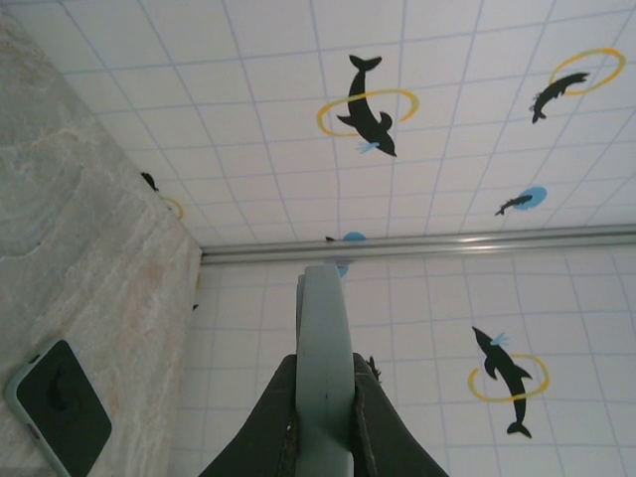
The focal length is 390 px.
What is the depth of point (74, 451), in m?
0.392
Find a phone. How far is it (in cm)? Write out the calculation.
Location: (50, 395)
Edges: (31, 435), (93, 390)
Size in the image = √((93 − 31)² + (435 − 390)²) = 77 px
True size ≈ 7.2 cm
Distance from the camera = focal length × true size ÷ size in the image = 390 × 7.2 ÷ 77 = 36.5 cm
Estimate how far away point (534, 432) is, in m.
0.627
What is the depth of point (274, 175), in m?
0.609
